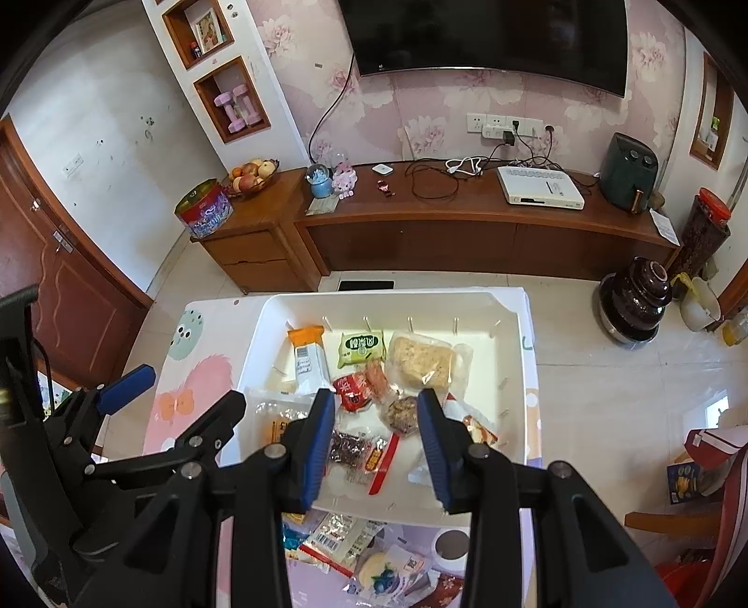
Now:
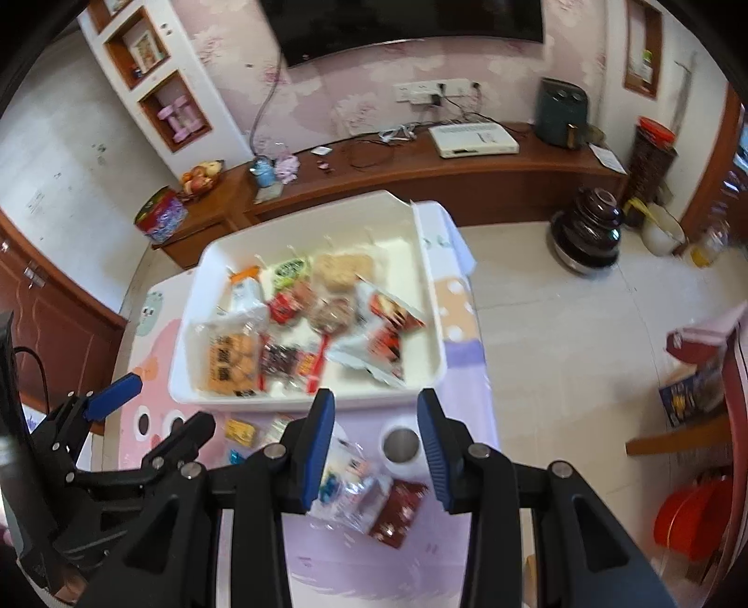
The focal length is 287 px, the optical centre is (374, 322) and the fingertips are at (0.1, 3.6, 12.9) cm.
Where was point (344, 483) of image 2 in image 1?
[401, 579]
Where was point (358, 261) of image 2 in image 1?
[442, 356]
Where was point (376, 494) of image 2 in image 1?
[424, 584]
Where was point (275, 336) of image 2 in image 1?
[340, 420]
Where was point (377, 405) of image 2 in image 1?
[437, 514]
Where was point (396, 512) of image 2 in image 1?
[437, 599]
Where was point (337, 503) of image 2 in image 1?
[392, 594]
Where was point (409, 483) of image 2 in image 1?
[454, 577]
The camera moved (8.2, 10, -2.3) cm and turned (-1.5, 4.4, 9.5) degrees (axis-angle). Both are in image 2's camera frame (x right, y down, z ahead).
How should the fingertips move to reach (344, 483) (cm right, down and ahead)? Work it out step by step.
In image 1: (401, 579)
Lens distortion: too large to triangulate
Depth ~ 23.6 cm
Right of the camera ~ -2.8 cm
Down from the camera ~ 15.1 cm
Offset = (right, down, depth) - fingertips = (-2.8, 15.1, 23.6) - (0.1, 3.6, 12.9) = (-2.9, 11.5, 10.7) cm
Between the fingers? no
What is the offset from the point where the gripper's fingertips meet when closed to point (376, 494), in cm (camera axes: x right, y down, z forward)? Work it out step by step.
In image 1: (424, 584)
Lens distortion: too large to triangulate
Depth ~ 24.2 cm
Right of the camera ~ 0.1 cm
Down from the camera ~ 16.7 cm
Offset = (right, down, depth) - fingertips = (0.1, 16.7, 24.2) - (0.1, 3.6, 12.9) = (0.0, 13.1, 11.3) cm
Between the fingers? no
